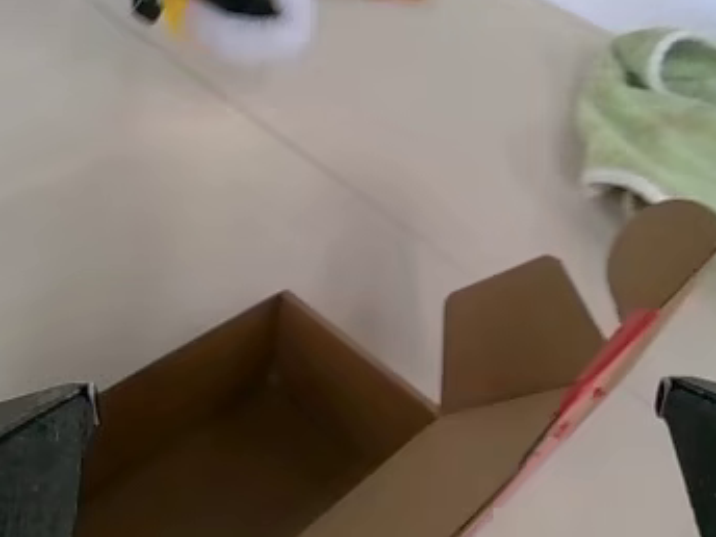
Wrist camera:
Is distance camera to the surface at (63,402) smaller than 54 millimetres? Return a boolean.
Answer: false
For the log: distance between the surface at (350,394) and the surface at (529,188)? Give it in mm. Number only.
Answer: 274
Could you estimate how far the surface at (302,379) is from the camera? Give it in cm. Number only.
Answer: 35.6
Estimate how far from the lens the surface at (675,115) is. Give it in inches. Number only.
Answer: 25.0
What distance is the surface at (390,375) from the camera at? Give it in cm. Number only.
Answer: 32.2
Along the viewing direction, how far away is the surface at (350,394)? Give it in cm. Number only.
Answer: 33.8
